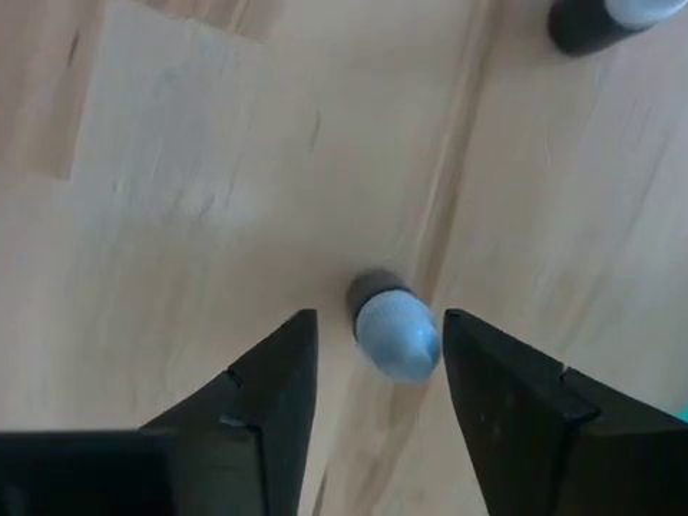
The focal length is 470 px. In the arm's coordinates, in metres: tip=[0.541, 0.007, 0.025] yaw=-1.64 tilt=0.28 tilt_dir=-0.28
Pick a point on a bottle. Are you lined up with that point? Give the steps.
Bottle: at (392, 328)
Going straight down, the gripper lands at: (391, 334)
Gap right in the image ~ -0.001 m
Gap up in the image ~ 0.002 m
Image right, in the arm's axes = (cos(yaw), sin(yaw)) = (cos(-1.64), sin(-1.64)) = (-0.069, -0.998)
Image up, in the arm's axes = (-sin(yaw), cos(yaw)) = (0.998, -0.069)
Move = gap right * image right + gap up * image up = -0.001 * (-0.069, -0.998) + 0.002 * (0.998, -0.069) = (0.002, 0.001) m
Target = tip + move = (0.541, 0.007) + (0.002, 0.001) = (0.543, 0.008) m
Length of the move = sqrt(0.002**2 + 0.001**2) = 0.002 m
Lined up (within 0.02 m)? 0.002 < 0.02, so yes
